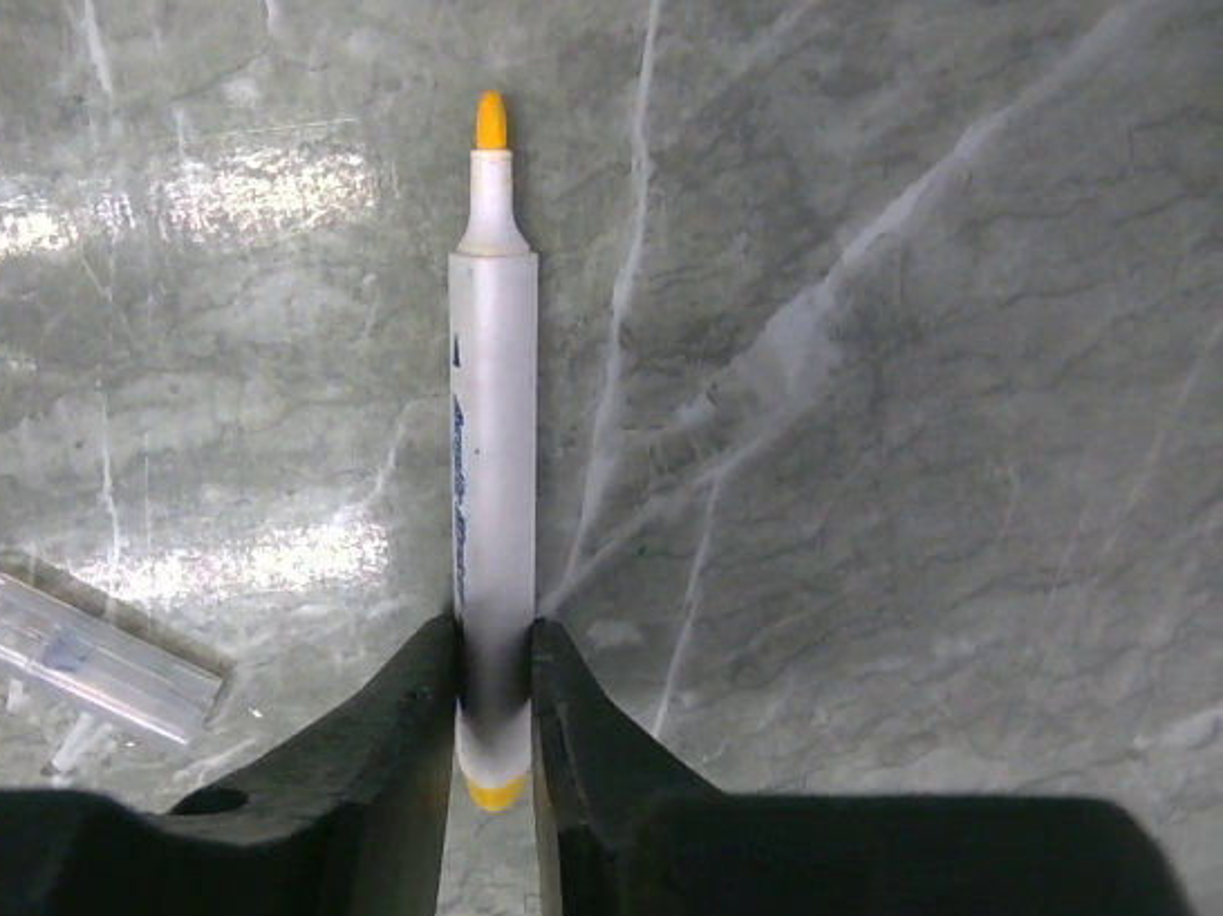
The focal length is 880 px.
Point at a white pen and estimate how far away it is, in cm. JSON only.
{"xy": [493, 263], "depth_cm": 11.8}
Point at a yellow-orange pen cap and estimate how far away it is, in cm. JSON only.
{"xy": [493, 110], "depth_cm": 11.7}
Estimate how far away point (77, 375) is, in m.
0.14
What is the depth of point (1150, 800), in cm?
16.2
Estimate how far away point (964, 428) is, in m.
0.14
